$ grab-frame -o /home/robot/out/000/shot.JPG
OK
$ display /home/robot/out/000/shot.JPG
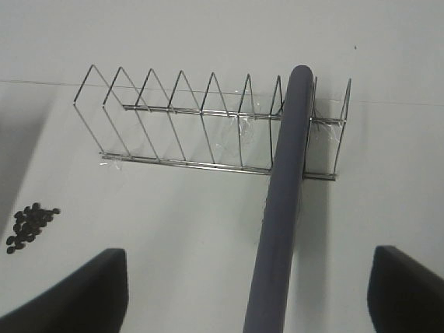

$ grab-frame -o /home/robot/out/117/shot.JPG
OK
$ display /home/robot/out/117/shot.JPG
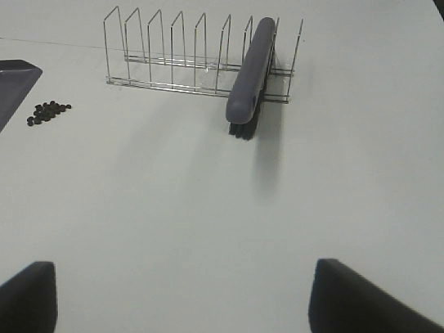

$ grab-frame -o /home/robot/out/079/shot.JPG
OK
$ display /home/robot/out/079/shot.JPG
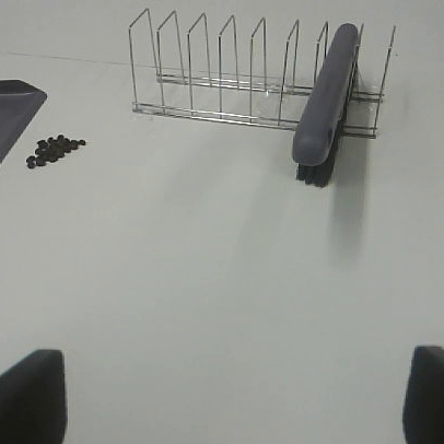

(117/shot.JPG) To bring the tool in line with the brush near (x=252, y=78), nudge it right.
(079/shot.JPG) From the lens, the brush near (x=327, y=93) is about 19.5 inches away.
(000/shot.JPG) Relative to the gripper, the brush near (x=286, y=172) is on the right.
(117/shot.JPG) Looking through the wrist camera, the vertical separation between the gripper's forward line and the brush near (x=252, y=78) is 0.6 inches up.
